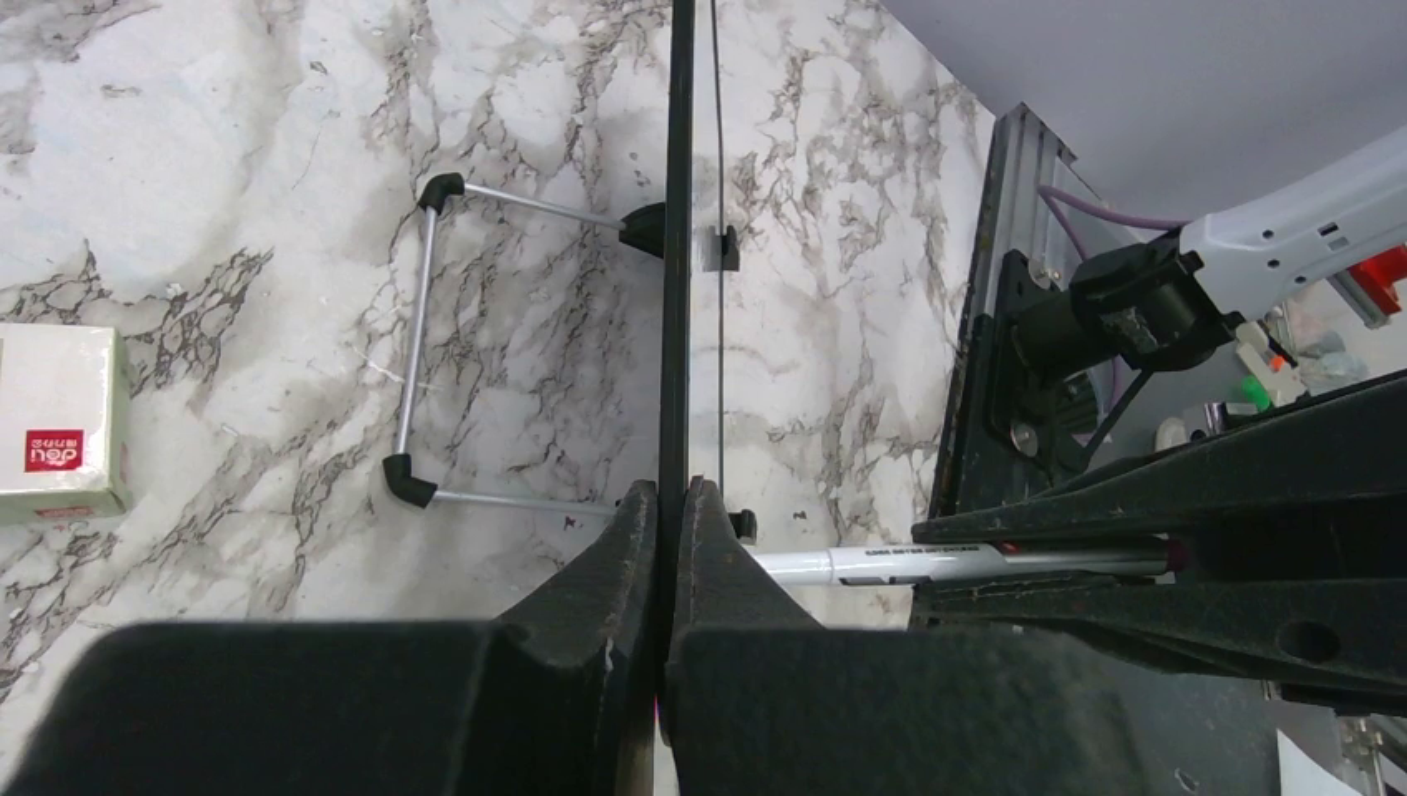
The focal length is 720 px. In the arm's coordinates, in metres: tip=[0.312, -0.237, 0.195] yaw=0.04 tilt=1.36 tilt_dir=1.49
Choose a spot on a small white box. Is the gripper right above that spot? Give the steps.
Small white box: pixel (57, 425)
Spot straight below the gripper: (462, 623)
Offset right in the image ≈ -0.135 m
Offset up in the image ≈ 0.040 m
Image right, in the arm's axes = (cos(yaw), sin(yaw)) = (cos(0.04), sin(0.04)) = (0.999, 0.040)
Image up, in the arm's axes = (-sin(yaw), cos(yaw)) = (-0.040, 0.999)
Move = offset right * image right + offset up * image up = -0.135 * (0.999, 0.040) + 0.040 * (-0.040, 0.999) = (-0.136, 0.035) m
Target = tip + move = (0.312, -0.237) + (-0.136, 0.035) = (0.176, -0.202) m
Distance to move = sqrt((-0.136)^2 + 0.035^2) = 0.140 m
Lined up (within 0.02 m)? 0.140 >= 0.02, so no
